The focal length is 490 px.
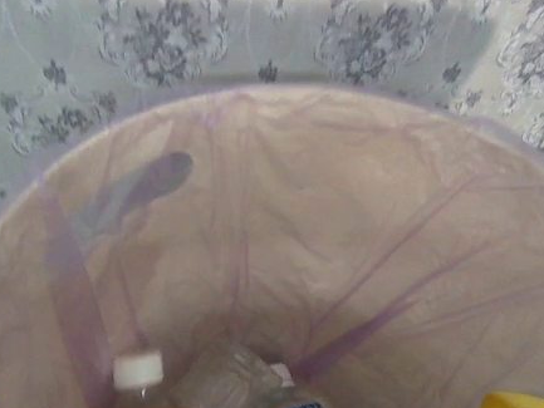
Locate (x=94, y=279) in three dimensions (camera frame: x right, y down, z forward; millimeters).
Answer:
(-84, 36, 225)

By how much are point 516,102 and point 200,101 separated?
0.23 meters

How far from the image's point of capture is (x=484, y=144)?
0.774 feet

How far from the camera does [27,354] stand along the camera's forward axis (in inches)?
7.29

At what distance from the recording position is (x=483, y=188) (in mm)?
247

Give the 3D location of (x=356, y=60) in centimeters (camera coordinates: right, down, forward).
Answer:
(4.8, -8.2, 29.1)

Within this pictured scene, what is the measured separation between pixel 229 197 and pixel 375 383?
20.1 cm

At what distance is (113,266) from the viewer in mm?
236

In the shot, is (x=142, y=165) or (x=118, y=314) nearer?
(x=142, y=165)

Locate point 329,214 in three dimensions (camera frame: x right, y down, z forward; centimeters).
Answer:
(3.4, 0.6, 29.4)

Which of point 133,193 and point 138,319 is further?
point 138,319

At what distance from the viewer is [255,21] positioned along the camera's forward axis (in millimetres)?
258

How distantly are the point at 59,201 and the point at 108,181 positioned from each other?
2.6cm

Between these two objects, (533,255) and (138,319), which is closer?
(533,255)

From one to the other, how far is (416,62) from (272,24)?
95 mm

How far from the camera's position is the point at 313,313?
36.0cm

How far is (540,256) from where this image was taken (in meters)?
0.24

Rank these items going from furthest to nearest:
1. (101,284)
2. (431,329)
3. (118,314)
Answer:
(431,329)
(118,314)
(101,284)

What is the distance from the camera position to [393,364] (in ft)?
1.15

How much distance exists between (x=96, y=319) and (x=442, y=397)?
220 mm

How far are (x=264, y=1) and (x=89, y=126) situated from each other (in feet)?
0.40

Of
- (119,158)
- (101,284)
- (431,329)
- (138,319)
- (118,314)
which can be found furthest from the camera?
(431,329)

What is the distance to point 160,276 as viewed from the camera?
0.28 metres
